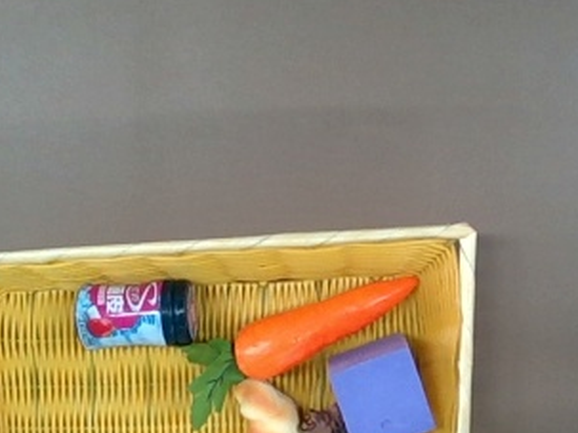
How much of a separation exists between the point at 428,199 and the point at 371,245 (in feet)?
0.272

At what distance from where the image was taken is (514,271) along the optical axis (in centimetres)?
54.7

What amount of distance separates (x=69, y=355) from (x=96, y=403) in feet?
0.140

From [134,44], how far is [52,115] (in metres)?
0.080

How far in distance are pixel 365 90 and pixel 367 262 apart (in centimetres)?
12.7

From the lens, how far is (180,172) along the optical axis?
55.9 cm

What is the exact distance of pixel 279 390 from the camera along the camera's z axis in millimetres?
554

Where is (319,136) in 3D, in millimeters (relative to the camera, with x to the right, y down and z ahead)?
(23, -57, 552)

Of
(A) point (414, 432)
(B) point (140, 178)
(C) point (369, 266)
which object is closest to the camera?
(A) point (414, 432)

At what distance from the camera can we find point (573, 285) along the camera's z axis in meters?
0.545

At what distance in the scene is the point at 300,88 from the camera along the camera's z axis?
551mm

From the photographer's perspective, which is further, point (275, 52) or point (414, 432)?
point (275, 52)

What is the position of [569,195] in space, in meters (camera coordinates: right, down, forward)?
(0.207, -0.015, 0.542)

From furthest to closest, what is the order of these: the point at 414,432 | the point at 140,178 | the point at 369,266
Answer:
the point at 140,178
the point at 369,266
the point at 414,432

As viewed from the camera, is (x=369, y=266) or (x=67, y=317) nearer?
(x=369, y=266)

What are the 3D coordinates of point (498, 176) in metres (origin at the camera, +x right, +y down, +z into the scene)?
(0.155, -0.029, 0.545)

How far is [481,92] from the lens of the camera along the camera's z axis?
0.543 m

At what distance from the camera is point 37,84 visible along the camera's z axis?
22.13 inches

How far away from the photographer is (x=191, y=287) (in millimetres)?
536

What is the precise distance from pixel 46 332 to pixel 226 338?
140 millimetres

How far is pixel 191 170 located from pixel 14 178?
134 mm

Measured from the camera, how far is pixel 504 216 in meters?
0.546

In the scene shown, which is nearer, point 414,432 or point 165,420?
point 414,432
